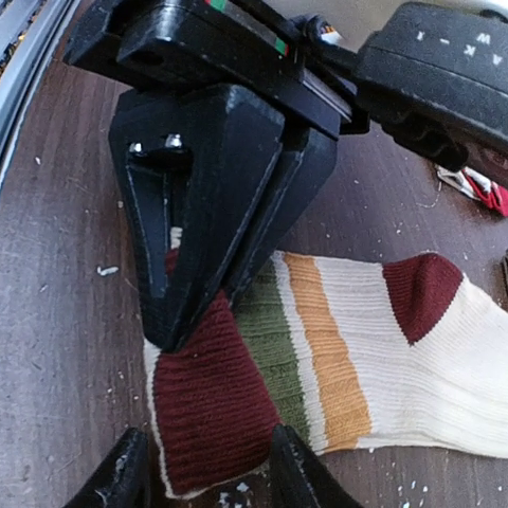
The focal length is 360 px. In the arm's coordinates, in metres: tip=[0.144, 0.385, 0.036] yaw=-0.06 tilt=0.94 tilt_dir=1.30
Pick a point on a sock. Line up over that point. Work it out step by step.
Sock: pixel (396, 354)
Spot straight below the gripper: (208, 444)
Gap right in the image: about 0.095 m
Gap up in the image: about 0.032 m
Image right, in the arm's axes = (cos(yaw), sin(yaw)) = (cos(-0.06), sin(-0.06)) = (0.998, -0.060)
Image up, in the arm's axes = (-sin(yaw), cos(yaw)) = (0.060, 0.998)
Move = gap right * image right + gap up * image up = 0.095 * (0.998, -0.060) + 0.032 * (0.060, 0.998) = (0.097, 0.026) m
Target = tip + move = (0.144, 0.385) + (0.097, 0.026) = (0.241, 0.411) m
Distance to move = sqrt(0.097^2 + 0.026^2) = 0.100 m
Lined up before moving (within 0.02 m)? 0.100 >= 0.02, so no
